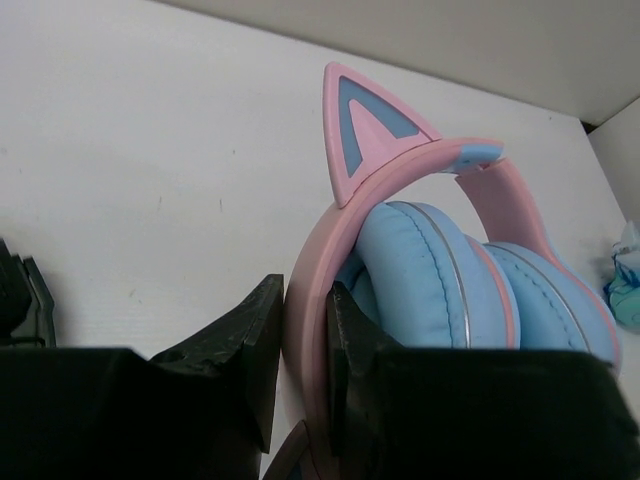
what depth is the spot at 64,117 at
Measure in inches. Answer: Looks like 16.6 in.
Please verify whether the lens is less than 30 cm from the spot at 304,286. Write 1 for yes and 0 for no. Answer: 1
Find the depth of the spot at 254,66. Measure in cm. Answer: 55.3 cm from the camera.
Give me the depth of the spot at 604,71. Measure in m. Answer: Close to 0.715 m.
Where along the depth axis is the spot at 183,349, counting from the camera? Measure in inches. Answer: That's 3.2 in.
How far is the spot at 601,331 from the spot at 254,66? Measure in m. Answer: Straight line: 0.543 m.
